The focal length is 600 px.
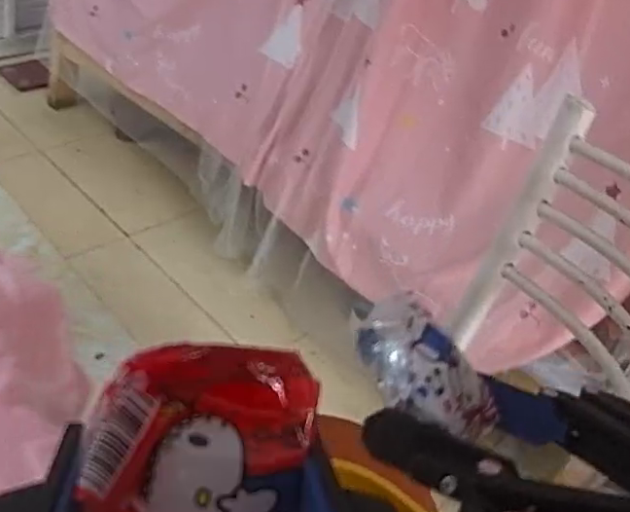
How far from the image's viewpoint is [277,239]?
4.486 ft

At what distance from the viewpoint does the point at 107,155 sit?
175.9cm

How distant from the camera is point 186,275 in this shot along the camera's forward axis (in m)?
1.446

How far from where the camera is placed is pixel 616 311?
0.480 m

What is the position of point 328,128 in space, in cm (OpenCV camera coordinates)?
(3.3, -26.6, 123.7)

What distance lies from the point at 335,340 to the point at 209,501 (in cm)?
130.7

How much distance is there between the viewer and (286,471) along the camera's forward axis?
0.336 ft

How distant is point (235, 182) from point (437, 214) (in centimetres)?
50.1

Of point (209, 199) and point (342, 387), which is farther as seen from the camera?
point (209, 199)

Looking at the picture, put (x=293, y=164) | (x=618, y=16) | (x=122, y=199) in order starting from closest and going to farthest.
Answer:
(x=618, y=16) → (x=293, y=164) → (x=122, y=199)

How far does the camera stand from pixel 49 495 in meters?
0.083

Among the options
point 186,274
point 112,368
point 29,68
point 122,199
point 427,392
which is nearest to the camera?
point 427,392

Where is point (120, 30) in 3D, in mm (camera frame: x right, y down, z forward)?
(-524, -650, 1552)

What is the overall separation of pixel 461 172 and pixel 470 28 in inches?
11.17

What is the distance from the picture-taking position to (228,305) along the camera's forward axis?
140.7 centimetres

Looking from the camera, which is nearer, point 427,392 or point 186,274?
point 427,392

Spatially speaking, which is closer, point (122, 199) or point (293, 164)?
point (293, 164)

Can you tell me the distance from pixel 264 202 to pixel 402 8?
533 mm

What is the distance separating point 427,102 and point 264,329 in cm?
62.8

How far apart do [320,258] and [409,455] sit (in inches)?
43.38

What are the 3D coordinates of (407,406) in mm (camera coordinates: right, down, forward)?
(33, 50, 197)

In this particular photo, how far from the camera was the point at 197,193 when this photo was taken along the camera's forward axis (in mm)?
1568

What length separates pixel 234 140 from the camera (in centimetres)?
139.1
